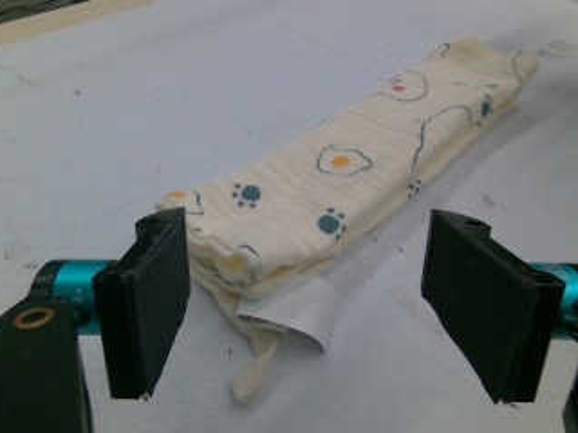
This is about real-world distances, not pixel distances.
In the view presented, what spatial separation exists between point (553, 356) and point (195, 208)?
7.12 inches

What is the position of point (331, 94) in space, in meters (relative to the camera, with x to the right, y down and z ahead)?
(0.032, -0.093, 0.300)

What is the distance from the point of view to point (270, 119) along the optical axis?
273 mm

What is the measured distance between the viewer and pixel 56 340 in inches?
2.30

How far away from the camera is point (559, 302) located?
68 millimetres

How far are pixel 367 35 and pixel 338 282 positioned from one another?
267mm

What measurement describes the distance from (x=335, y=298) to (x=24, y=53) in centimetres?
30.2

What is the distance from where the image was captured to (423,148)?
22.6 cm

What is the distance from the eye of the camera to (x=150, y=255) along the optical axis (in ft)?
0.256

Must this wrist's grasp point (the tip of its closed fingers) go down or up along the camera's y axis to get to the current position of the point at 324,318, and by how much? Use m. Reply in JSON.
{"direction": "down", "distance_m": 0.038}

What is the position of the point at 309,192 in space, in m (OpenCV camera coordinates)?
(0.010, -0.012, 0.201)

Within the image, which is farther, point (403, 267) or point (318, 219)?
point (403, 267)

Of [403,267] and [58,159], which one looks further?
[58,159]

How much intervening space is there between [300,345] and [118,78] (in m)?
0.236

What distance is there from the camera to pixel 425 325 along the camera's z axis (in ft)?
0.618

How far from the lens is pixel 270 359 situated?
6.63 inches

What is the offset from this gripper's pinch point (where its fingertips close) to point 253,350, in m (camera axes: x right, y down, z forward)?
(-0.019, 0.051, 0.057)

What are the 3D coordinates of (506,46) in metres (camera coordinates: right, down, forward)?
(0.207, -0.163, 0.382)

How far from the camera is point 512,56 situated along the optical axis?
297 millimetres

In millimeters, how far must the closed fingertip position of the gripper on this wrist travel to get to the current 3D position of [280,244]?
52

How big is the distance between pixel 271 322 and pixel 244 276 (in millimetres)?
23

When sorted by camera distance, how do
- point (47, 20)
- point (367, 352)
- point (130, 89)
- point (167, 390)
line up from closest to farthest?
point (167, 390) < point (367, 352) < point (130, 89) < point (47, 20)

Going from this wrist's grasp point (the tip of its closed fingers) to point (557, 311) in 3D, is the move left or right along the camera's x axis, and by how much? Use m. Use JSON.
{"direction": "right", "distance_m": 0.042}

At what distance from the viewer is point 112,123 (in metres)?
0.254

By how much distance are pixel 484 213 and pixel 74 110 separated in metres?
0.272

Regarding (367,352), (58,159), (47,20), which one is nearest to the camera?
(367,352)
